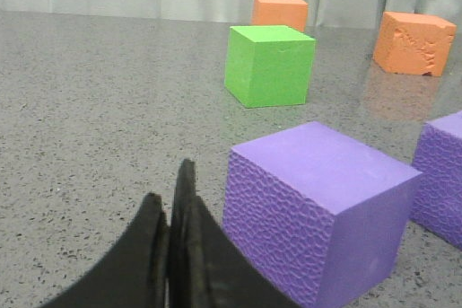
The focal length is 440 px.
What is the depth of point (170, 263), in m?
0.113
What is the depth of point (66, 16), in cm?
71.9
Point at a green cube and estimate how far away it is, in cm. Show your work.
Location: (269, 57)
Endpoints: (226, 66), (311, 66)
Size in pixels = 311 − 226 = 85 px
Real size ≈ 8.1 cm
Depth = focal length × real size / size in pixels = 440 × 8.1 / 85 = 41.9 cm
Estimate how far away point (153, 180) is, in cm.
28.3
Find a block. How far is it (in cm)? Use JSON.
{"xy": [318, 204], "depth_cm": 16.6}
